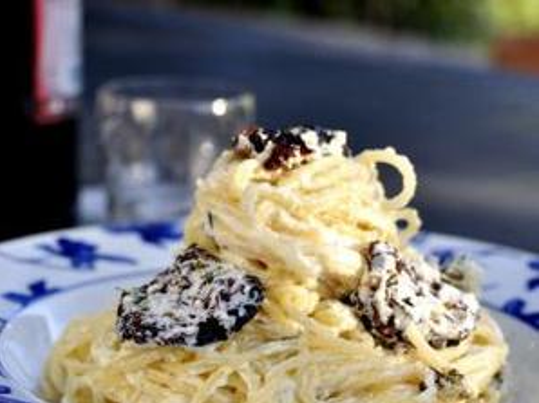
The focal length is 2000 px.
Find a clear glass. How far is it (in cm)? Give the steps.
Position in the image: (163, 141)
Opposite edges: (109, 217), (217, 82)
Span in pixels = sqrt((217 - 109)^2 + (217 - 82)^2) = 173 px
Physical span ≈ 7.8 cm
Depth = focal length * physical span / span in pixels = 2000 * 7.8 / 173 = 90.2 cm
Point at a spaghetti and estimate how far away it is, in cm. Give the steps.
Position in the image: (297, 322)
Opposite edges: (47, 362), (467, 293)
Span in pixels = sqrt((467 - 47)^2 + (362 - 293)^2) = 426 px
Physical span ≈ 14.0 cm
Depth = focal length * physical span / span in pixels = 2000 * 14.0 / 426 = 65.7 cm
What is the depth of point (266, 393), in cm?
64.3
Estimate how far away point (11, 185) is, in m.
0.858
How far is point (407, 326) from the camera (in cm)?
64.6
